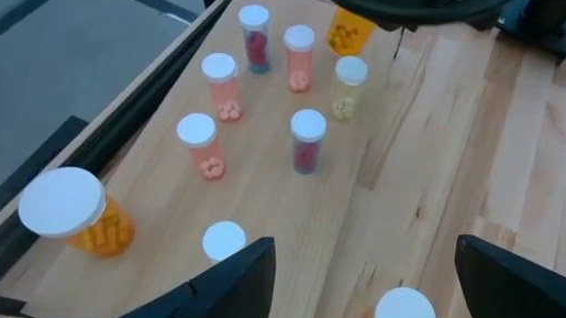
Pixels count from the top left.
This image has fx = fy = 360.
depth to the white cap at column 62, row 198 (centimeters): 21.7
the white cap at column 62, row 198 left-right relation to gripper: left
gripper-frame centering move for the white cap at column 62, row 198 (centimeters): 17.8 left, 2.3 down
